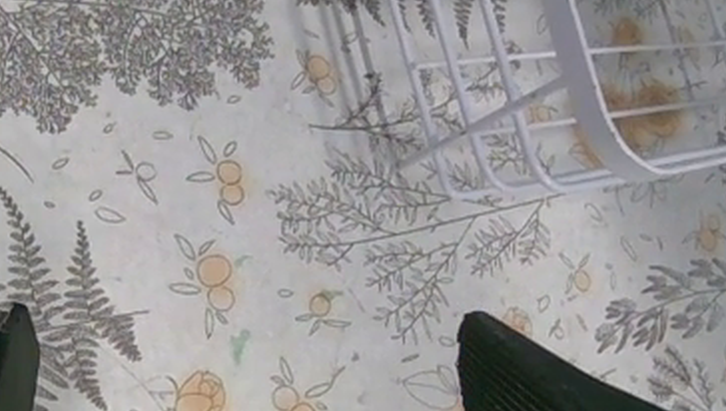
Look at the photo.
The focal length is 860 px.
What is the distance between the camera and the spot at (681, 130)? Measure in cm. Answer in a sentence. In camera coordinates, the spot at (681, 130) has a depth of 44.8 cm.
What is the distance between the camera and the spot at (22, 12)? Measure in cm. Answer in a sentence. In camera coordinates, the spot at (22, 12) has a depth of 27.9 cm.
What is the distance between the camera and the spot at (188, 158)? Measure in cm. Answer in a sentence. In camera coordinates, the spot at (188, 158) has a depth of 29.9 cm.
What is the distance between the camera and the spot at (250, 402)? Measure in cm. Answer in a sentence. In camera coordinates, the spot at (250, 402) has a depth of 29.1 cm.
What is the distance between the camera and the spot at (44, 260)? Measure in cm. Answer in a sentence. In camera coordinates, the spot at (44, 260) has a depth of 26.4 cm.
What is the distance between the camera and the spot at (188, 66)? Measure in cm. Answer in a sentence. In camera coordinates, the spot at (188, 66) has a depth of 30.8 cm.
